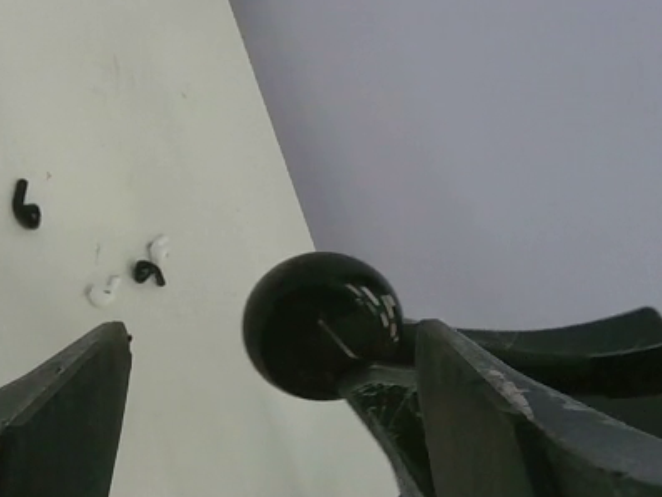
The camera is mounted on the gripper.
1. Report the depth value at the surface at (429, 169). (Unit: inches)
30.9 in
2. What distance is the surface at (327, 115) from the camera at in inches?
32.5 in
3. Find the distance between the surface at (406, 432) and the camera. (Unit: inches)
8.0 in
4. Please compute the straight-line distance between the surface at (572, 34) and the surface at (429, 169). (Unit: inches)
8.2 in
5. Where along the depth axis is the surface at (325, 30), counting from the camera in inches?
32.4 in
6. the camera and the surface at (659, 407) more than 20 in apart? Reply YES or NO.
NO
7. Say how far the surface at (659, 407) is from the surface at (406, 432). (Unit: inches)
3.1 in
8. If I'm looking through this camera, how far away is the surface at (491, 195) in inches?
29.9 in
